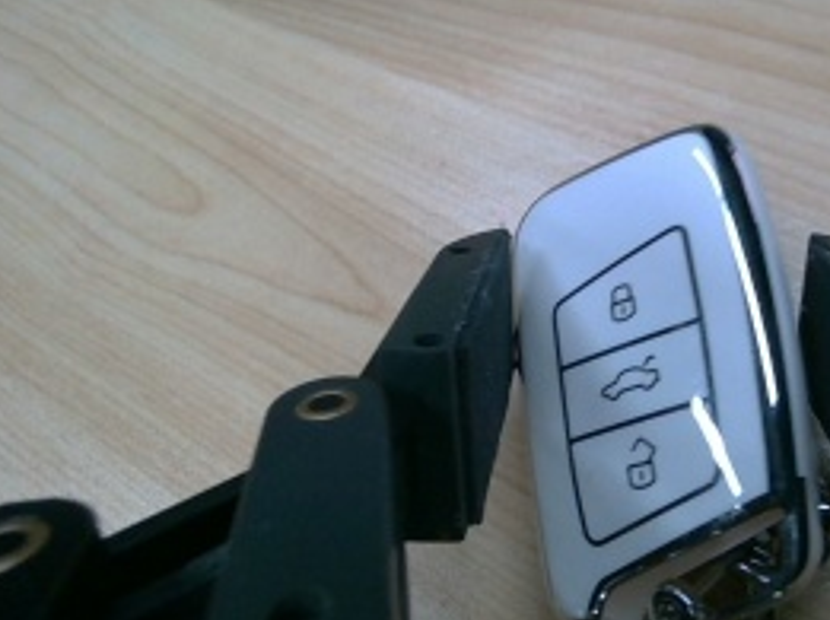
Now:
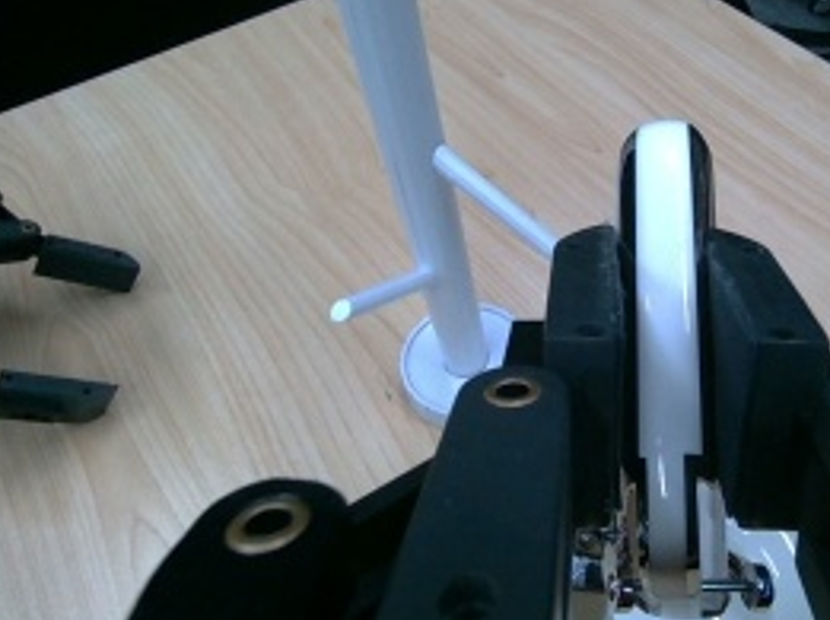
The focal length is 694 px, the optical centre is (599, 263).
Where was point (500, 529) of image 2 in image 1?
on the gripper
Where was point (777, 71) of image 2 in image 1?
out of view
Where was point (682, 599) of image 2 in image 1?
moved
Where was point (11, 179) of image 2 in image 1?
out of view
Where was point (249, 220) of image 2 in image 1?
out of view
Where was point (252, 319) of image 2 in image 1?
out of view
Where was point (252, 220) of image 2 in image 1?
out of view
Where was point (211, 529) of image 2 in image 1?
on the gripper
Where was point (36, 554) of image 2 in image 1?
out of view
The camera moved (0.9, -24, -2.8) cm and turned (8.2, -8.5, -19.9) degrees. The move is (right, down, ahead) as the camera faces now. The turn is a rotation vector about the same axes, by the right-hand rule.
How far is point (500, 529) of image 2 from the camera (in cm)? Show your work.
In image 1: it moves with the camera, so can't triangulate
Depth by eye: about 5.4 cm
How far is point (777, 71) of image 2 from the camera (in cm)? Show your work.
In image 1: out of view, so can't triangulate
Depth by eye: about 45.7 cm
